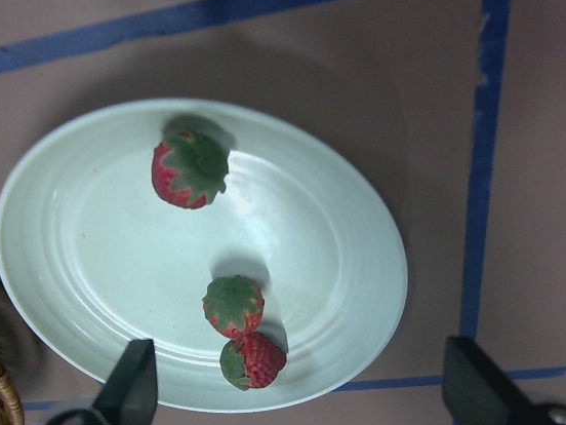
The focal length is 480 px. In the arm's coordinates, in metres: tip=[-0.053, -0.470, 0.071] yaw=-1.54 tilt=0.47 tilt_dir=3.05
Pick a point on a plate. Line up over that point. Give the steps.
Plate: at (105, 265)
Where the gripper would land: (301, 208)
Offset right in the picture: about -0.102 m
Offset up in the picture: about -0.040 m
Picture right, in the arm's axes = (cos(yaw), sin(yaw)) = (cos(-1.54), sin(-1.54)) = (0.031, -1.000)
Picture up, in the arm's axes = (-sin(yaw), cos(yaw)) = (1.000, 0.031)
Move = offset right * picture right + offset up * picture up = -0.102 * (0.031, -1.000) + (-0.040) * (1.000, 0.031) = (-0.043, 0.101) m
Goal = tip + move = (-0.053, -0.470) + (-0.043, 0.101) = (-0.096, -0.369) m
Distance to move = sqrt((-0.043)^2 + 0.101^2) = 0.110 m
Lined up before moving (within 0.02 m)? 0.110 >= 0.02, so no
